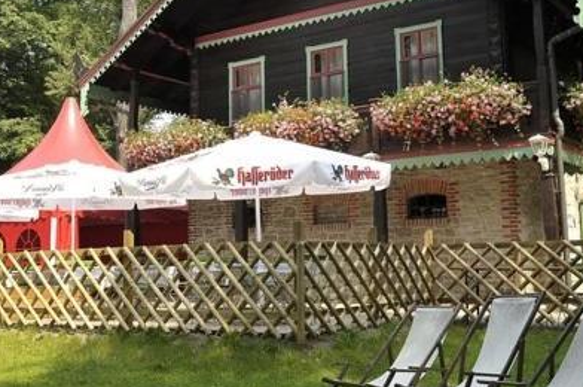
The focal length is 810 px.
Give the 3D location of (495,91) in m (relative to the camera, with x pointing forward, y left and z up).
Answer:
(12.90, -3.27, 1.64)

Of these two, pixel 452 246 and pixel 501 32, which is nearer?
pixel 452 246

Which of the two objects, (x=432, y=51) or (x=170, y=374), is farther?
(x=432, y=51)

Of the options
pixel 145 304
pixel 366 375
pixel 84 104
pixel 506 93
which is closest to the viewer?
pixel 366 375

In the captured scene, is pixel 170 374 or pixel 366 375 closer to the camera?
pixel 366 375

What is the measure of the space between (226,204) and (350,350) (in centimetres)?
892

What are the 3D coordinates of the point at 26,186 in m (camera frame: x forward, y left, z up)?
(11.67, 3.81, 0.10)

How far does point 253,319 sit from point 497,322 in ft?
12.7

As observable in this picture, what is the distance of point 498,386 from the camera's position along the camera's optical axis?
5.42 meters

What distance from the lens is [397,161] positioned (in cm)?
1387

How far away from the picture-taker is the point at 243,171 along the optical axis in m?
9.33

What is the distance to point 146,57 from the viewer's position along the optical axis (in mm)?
18876

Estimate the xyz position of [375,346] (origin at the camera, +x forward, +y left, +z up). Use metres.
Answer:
(9.23, -0.95, -1.71)

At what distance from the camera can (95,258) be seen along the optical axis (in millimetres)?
10583

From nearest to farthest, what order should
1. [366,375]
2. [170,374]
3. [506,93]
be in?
[366,375] → [170,374] → [506,93]

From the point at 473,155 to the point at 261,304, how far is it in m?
5.46

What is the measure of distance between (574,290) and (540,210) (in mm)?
3599

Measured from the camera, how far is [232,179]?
934 cm

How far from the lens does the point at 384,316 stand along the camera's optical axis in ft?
33.5

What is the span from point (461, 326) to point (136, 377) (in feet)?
15.0

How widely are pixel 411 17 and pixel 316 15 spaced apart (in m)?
2.13

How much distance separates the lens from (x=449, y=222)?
574 inches

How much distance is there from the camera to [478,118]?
42.4 ft
